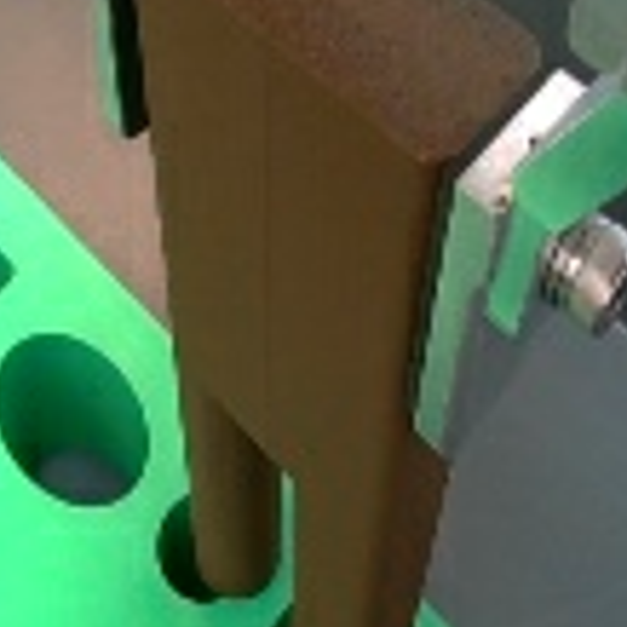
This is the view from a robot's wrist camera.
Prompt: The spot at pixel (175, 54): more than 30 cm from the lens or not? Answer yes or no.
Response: No

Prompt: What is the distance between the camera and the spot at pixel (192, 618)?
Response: 23.7 cm

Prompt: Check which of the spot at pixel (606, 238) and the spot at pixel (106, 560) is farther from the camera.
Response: The spot at pixel (106, 560)

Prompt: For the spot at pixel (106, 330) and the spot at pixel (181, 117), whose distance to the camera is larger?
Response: The spot at pixel (106, 330)

